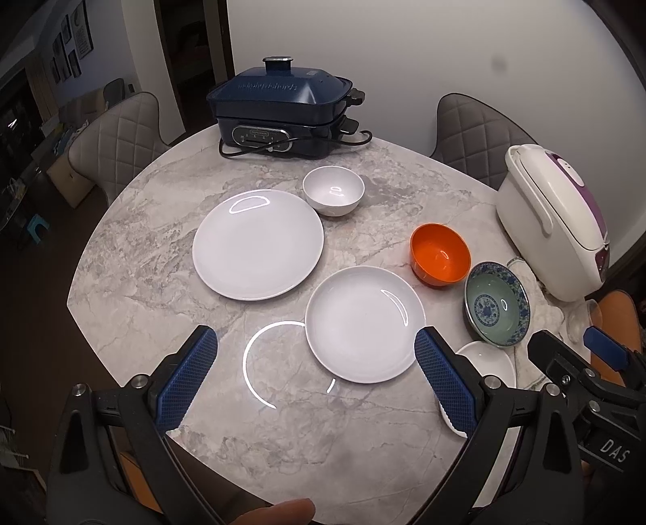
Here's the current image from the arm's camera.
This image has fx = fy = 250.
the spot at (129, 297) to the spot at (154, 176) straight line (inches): 13.5
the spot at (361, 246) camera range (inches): 16.5
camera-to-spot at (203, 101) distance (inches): 92.2
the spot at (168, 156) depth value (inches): 22.7
